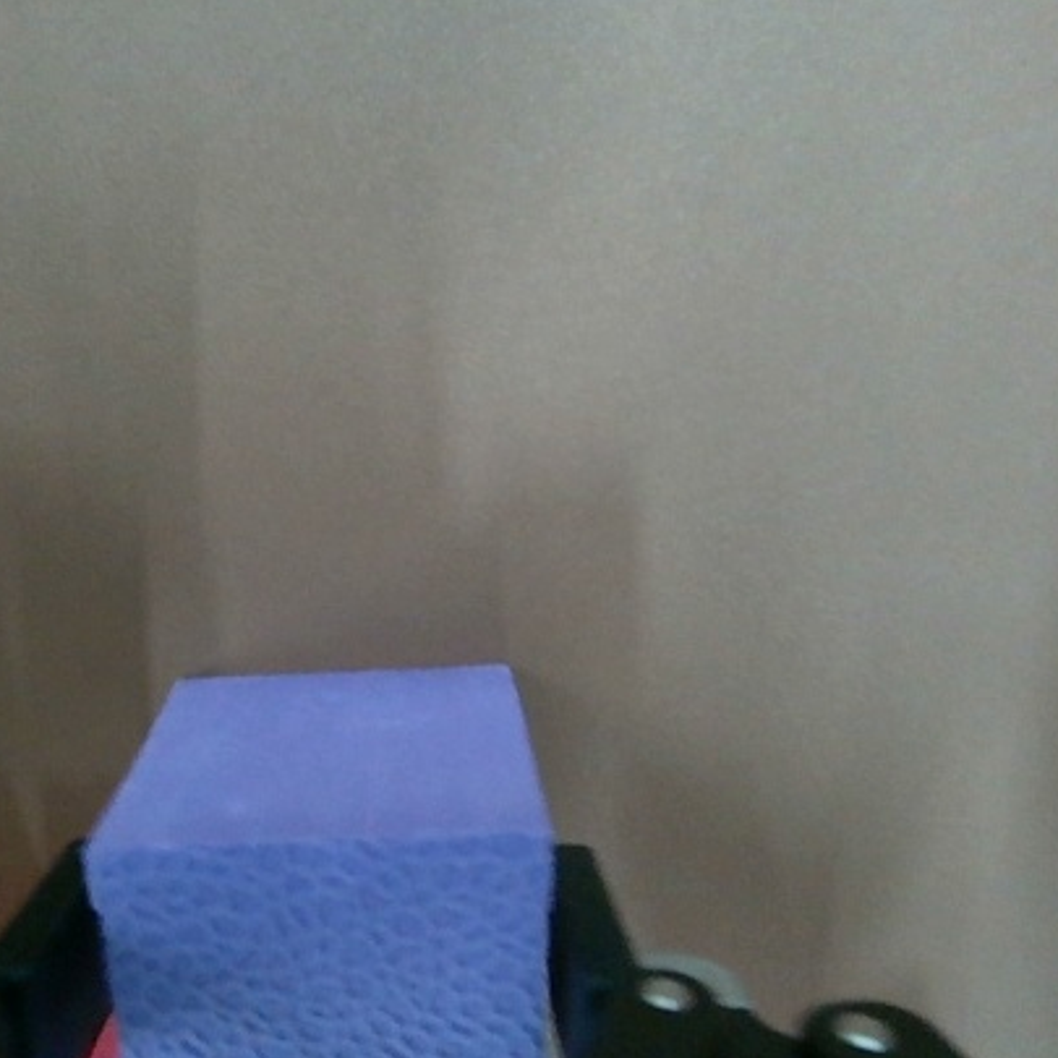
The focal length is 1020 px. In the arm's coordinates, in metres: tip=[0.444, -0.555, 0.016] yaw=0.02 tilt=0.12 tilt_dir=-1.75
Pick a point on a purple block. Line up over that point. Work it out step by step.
Purple block: at (322, 936)
Going straight down, the gripper lands at: (328, 924)
Error right in the picture ≈ 0.002 m
Error up in the picture ≈ 0.021 m
Picture right, in the arm's axes = (cos(yaw), sin(yaw)) = (cos(0.02), sin(0.02)) = (1.000, 0.020)
Picture up, in the arm's axes = (-sin(yaw), cos(yaw)) = (-0.020, 1.000)
Move = error right × picture right + error up × picture up = 0.002 × (1.000, 0.020) + 0.021 × (-0.020, 1.000) = (0.002, 0.021) m
New position = tip + move = (0.444, -0.555) + (0.002, 0.021) = (0.446, -0.534) m
Length of the move = √(0.002² + 0.021²) = 0.021 m
Lined up to begin with (within 0.02 m)? 0.021 ≥ 0.02, so no
